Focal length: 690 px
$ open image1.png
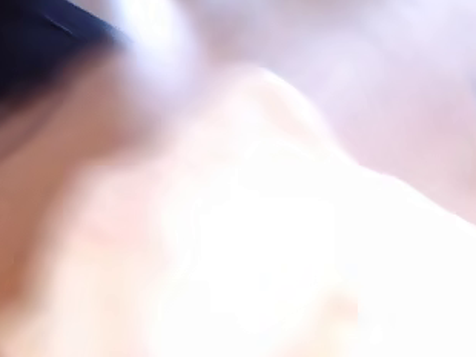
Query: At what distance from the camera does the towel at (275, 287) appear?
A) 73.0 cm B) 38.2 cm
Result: B)
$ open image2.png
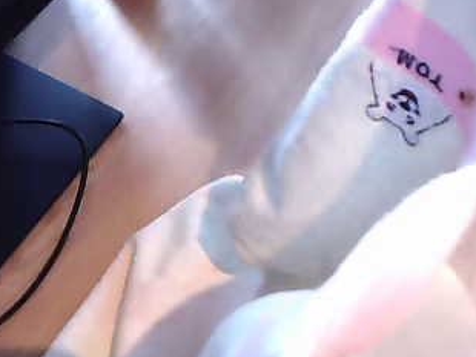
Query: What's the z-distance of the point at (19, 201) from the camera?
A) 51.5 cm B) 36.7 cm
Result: A)
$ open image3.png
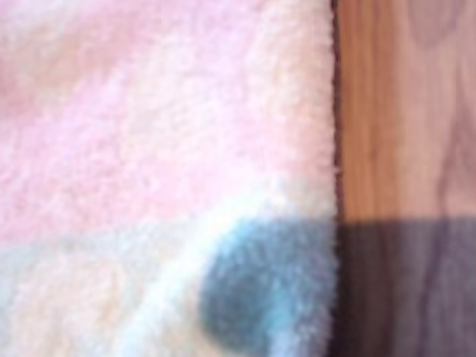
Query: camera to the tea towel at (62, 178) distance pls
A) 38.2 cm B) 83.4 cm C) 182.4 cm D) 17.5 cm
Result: D)
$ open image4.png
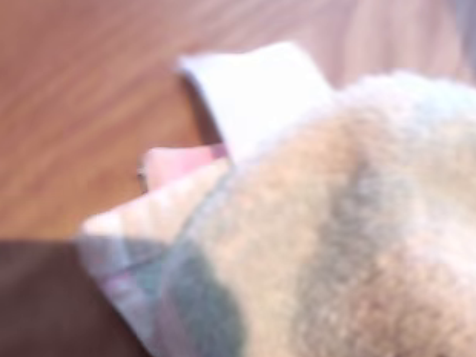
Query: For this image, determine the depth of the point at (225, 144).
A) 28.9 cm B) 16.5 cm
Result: B)
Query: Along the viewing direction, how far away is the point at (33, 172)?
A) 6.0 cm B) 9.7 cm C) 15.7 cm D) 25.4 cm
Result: C)
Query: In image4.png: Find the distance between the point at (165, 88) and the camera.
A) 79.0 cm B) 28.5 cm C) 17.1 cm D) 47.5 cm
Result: C)
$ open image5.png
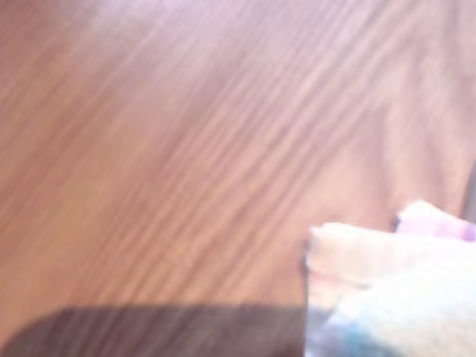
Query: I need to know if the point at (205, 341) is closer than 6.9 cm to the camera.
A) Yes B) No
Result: B)
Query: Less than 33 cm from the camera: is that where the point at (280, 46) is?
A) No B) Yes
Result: B)
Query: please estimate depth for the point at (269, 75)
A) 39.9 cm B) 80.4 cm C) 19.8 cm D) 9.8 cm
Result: C)
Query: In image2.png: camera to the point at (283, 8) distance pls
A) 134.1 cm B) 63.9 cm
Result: B)
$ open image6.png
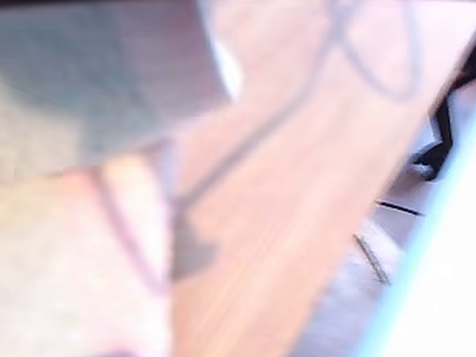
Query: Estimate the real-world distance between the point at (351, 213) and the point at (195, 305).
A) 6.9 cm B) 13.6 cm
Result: A)
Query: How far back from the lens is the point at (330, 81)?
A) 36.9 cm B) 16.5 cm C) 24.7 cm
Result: C)
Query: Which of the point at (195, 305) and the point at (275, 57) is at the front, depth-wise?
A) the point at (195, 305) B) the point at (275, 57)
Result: A)
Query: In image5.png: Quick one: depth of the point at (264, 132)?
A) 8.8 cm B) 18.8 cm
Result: B)
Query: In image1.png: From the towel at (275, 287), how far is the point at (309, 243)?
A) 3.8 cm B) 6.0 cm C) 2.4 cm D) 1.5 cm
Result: A)
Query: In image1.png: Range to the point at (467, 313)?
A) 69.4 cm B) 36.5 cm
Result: B)
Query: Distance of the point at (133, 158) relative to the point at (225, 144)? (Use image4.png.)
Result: 2.2 cm
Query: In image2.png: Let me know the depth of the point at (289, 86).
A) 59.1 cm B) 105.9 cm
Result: A)
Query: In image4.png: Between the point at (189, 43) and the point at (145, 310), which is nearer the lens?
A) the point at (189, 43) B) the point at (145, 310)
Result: B)
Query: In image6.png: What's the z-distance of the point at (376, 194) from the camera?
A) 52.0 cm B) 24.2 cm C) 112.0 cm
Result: B)
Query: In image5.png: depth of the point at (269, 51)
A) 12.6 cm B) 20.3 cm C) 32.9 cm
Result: B)
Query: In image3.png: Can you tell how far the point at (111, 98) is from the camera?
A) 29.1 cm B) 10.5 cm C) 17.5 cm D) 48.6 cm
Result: C)
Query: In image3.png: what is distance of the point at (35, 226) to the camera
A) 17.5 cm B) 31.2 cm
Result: A)
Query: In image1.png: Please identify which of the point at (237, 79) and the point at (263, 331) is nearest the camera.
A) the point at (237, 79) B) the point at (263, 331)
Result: B)
